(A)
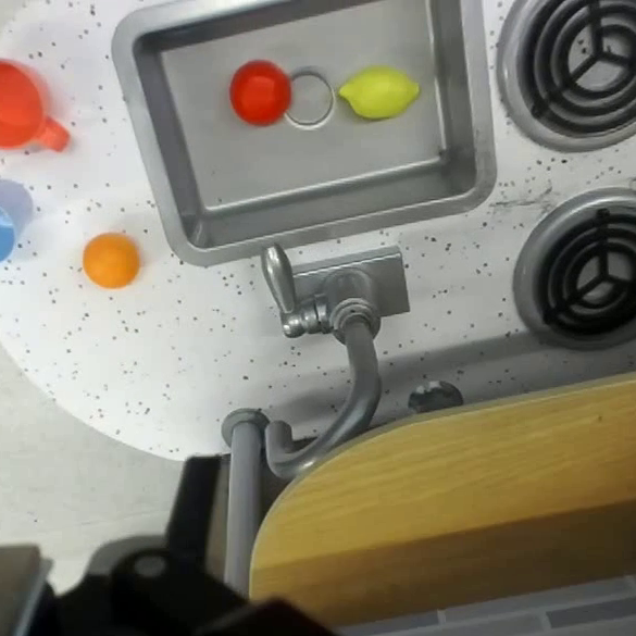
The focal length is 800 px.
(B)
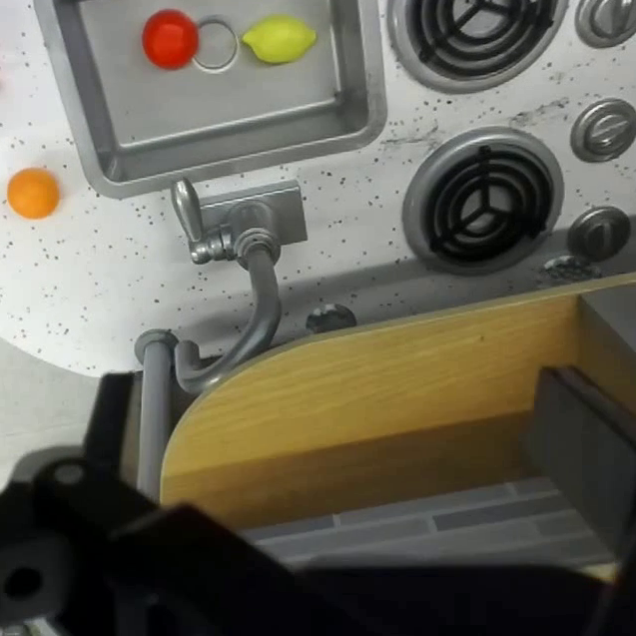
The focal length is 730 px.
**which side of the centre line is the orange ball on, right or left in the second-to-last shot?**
Left.

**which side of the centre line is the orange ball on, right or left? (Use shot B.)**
Left.

